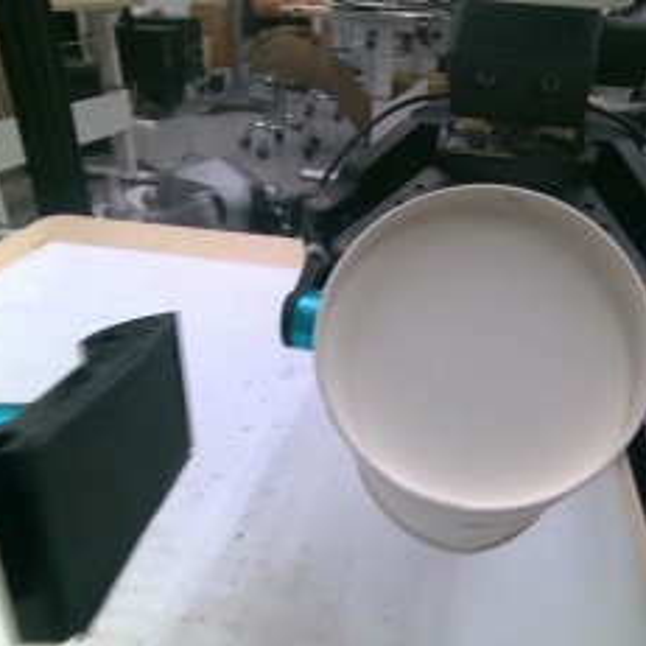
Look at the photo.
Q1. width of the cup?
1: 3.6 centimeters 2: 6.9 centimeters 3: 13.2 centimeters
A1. 2

